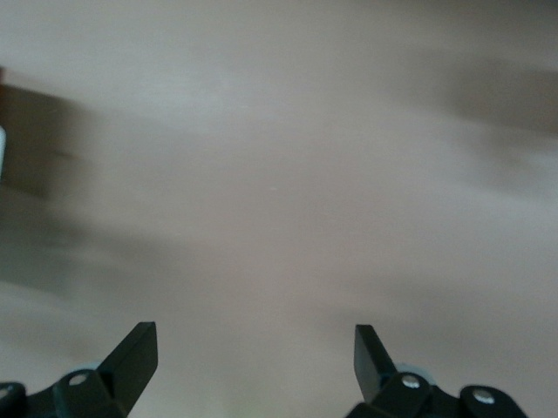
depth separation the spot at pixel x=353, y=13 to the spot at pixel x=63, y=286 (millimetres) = 103
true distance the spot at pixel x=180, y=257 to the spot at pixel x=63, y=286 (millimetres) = 240
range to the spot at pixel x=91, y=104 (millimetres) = 578
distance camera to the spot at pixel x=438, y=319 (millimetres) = 583
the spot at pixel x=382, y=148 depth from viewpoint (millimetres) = 551
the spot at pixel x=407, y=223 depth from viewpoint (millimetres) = 565
